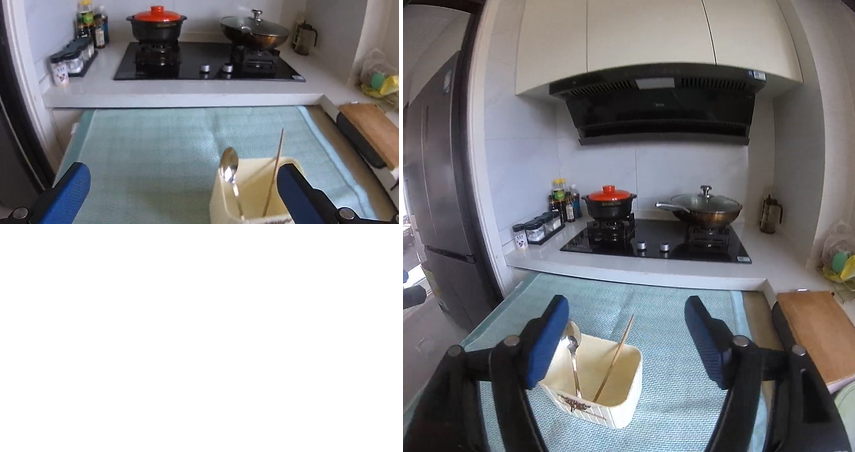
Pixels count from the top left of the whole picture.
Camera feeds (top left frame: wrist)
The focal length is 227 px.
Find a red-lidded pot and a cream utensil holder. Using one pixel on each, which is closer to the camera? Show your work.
Red-lidded pot: pixel (158, 27), depth ≈ 82.2 cm
Cream utensil holder: pixel (252, 208), depth ≈ 38.9 cm
Comparison: 38.9 < 82.2
Answer: cream utensil holder
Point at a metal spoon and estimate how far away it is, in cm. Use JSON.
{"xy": [230, 175], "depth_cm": 36.9}
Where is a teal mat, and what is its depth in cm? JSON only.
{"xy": [147, 170], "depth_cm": 51.7}
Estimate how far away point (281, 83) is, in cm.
80.2
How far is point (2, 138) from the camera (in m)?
0.68
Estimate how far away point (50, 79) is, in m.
0.72
